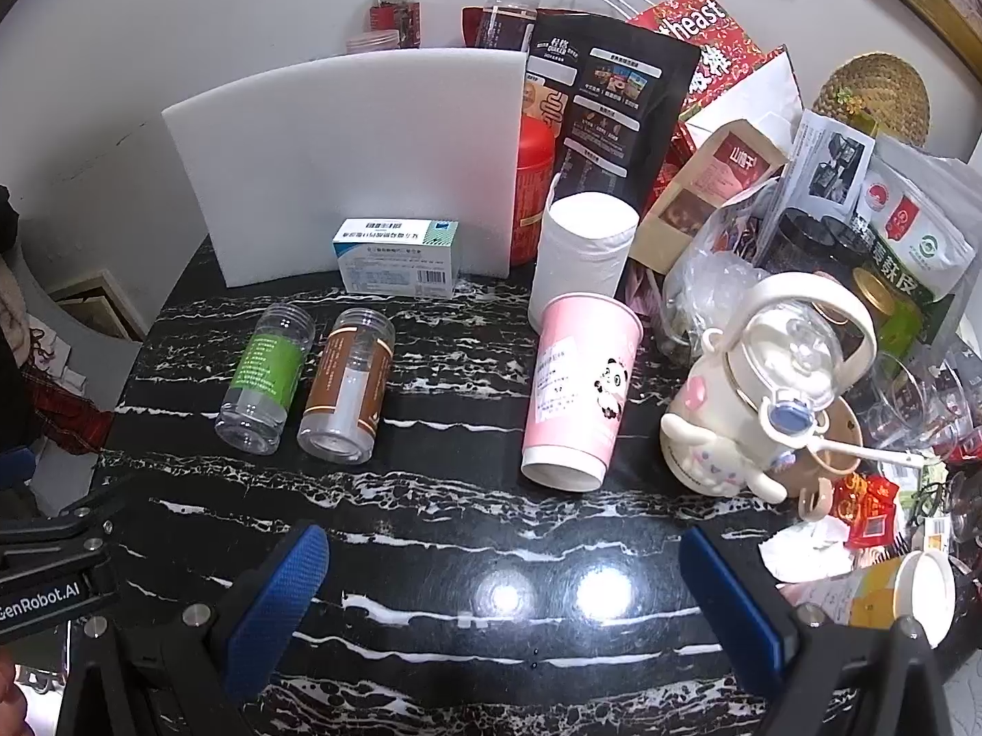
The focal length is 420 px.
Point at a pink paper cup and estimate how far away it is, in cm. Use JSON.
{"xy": [578, 392], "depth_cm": 29.4}
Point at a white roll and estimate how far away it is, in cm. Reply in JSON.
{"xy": [585, 249], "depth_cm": 30.5}
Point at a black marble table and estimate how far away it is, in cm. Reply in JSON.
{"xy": [506, 611], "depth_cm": 27.7}
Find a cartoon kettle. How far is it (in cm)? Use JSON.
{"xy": [759, 399], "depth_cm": 22.2}
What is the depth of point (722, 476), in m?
0.255
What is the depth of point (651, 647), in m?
0.262
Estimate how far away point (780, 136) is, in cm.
34.6
